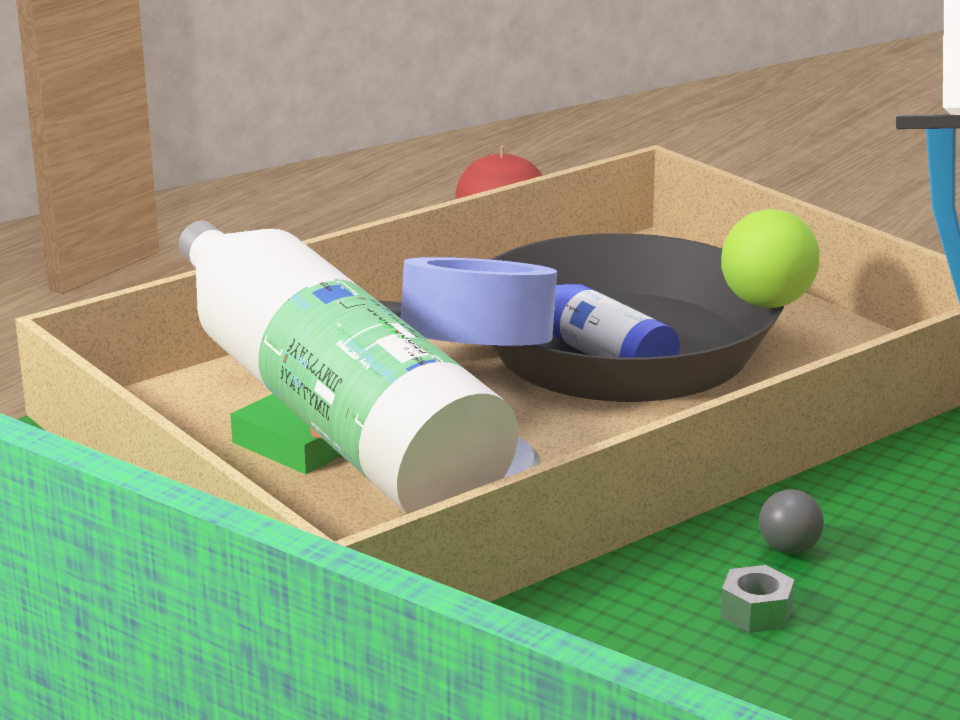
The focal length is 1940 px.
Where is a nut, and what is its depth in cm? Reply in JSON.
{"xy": [757, 598], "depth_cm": 112.5}
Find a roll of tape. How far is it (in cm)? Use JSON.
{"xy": [479, 300], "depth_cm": 130.7}
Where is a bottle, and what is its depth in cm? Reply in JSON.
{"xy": [349, 366], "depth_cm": 115.9}
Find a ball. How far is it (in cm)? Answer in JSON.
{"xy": [791, 521], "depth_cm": 118.6}
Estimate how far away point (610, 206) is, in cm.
166.6
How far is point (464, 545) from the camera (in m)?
1.132
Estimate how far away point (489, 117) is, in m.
4.973
